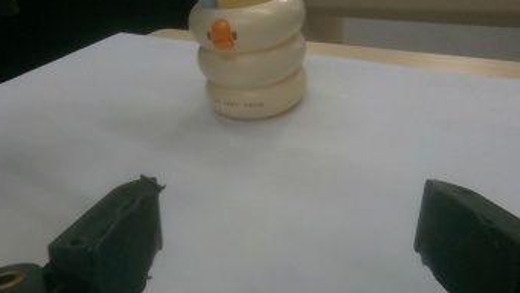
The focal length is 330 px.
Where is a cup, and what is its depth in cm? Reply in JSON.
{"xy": [244, 31], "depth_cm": 26.2}
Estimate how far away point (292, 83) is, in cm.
30.8
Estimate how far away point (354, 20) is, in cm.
190.7
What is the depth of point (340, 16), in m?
1.69
